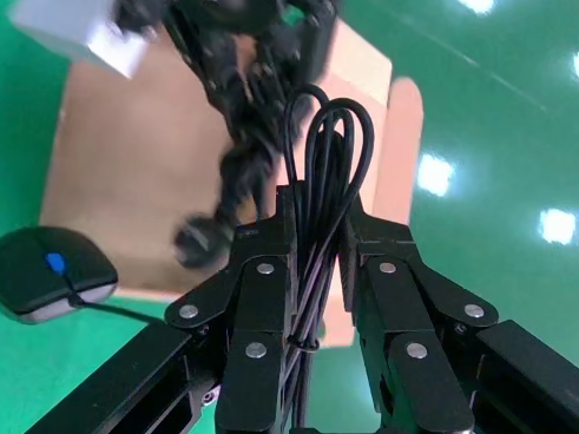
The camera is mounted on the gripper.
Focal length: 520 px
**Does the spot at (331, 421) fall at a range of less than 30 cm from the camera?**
No

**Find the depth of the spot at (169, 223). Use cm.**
About 45.3 cm.

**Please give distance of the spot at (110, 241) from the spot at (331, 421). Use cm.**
That's roughly 31.3 cm.

